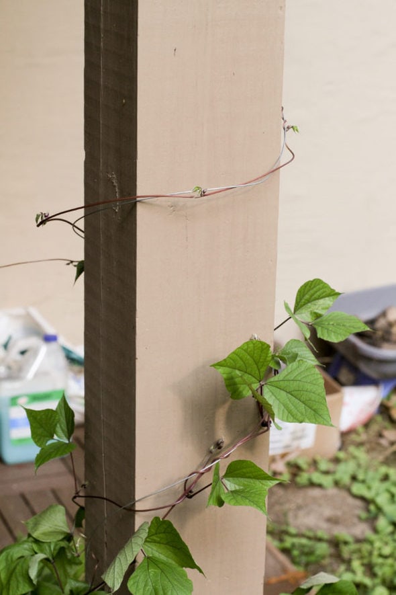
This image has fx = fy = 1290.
Operator: Say the depth of the green label on jug.
Robot: 2.217 m
Operator: Hey, which is nearer the camera, the point at (x=305, y=56) or the leaf cluster near (x=52, y=431)?
Robot: the leaf cluster near (x=52, y=431)
Operator: How much distance separates the camera from the reddish vine stem near (x=159, y=195)?
Robot: 0.964 m
Operator: Along the viewing direction, how far away is the green leaf near (x=241, y=486)?
Robot: 1.017 m
Operator: What is the depth value of the point at (x=136, y=209)?
Robot: 0.966 m
